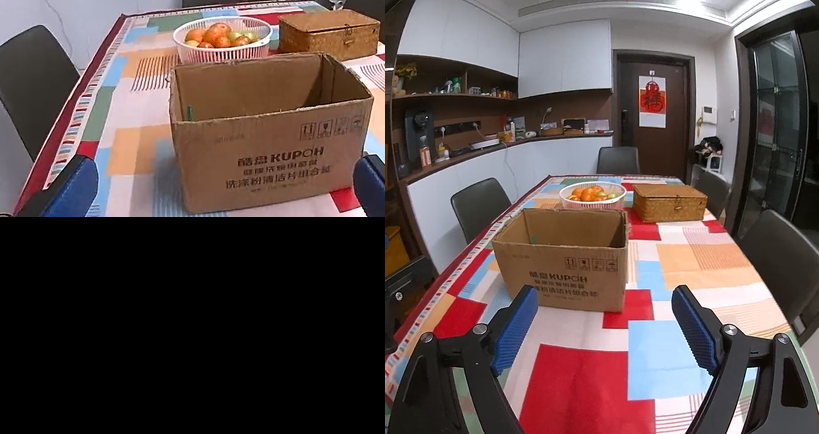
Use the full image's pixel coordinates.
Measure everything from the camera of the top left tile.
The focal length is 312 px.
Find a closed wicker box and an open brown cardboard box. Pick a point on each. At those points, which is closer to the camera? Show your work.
Closed wicker box: pixel (328, 33), depth ~ 72.0 cm
Open brown cardboard box: pixel (269, 130), depth ~ 32.0 cm
Depths: 32.0 < 72.0
Closer to the camera: open brown cardboard box
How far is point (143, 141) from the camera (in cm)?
52.1
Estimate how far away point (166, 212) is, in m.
0.378
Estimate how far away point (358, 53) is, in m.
0.772
